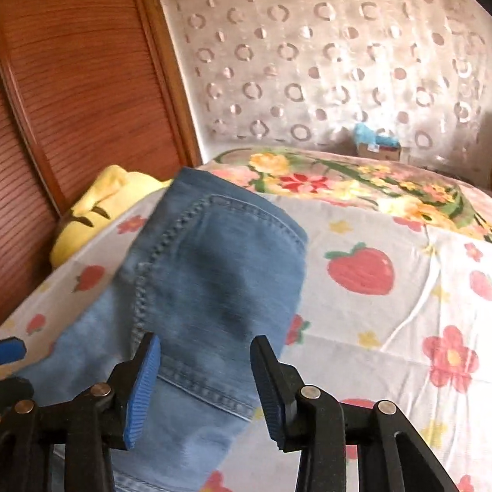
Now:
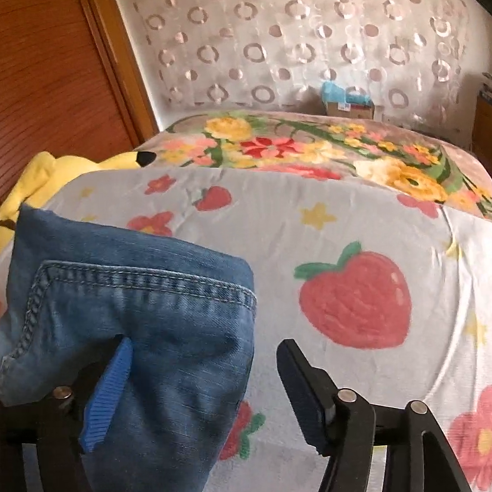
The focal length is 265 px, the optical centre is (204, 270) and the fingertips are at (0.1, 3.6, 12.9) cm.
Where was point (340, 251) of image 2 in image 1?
[352, 246]
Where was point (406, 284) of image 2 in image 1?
[392, 265]
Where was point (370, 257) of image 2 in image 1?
[370, 250]
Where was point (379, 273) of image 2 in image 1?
[375, 259]
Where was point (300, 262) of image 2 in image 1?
[328, 250]
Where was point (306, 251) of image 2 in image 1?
[332, 245]
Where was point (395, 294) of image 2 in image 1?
[385, 270]
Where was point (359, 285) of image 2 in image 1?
[363, 264]
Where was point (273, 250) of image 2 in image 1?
[312, 244]
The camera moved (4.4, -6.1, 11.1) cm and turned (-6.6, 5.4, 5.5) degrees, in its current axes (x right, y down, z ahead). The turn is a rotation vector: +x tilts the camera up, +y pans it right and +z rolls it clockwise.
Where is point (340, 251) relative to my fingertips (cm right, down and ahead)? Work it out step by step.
Match in image 1: (352, 246)
Lens distortion: too large to triangulate
Depth by eye ≈ 16.7 cm
Right of the camera ≈ 9.5 cm
Down from the camera ≈ -1.4 cm
From the fingertips = (right, down, depth) - fingertips = (9.5, -1.4, 16.7) - (0.1, 3.6, 12.9) = (9.4, -5.0, 3.8) cm
Between the fingers? no
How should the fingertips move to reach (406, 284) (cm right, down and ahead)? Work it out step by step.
Match in image 1: (392, 265)
Lens distortion: too large to triangulate
Depth by eye ≈ 13.7 cm
Right of the camera ≈ 13.3 cm
Down from the camera ≈ 0.9 cm
From the fingertips = (right, down, depth) - fingertips = (13.3, 0.9, 13.7) - (0.1, 3.6, 12.9) = (13.2, -2.7, 0.8) cm
Between the fingers? no
